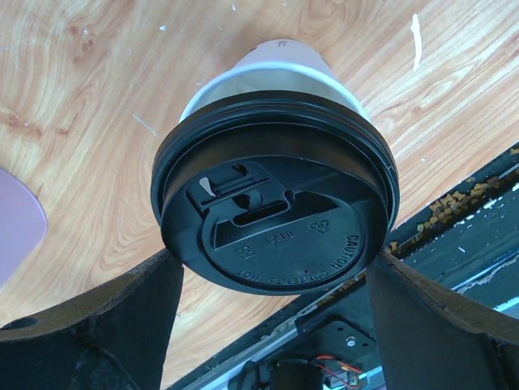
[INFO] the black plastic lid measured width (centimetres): 8.3
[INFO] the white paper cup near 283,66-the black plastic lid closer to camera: black plastic lid
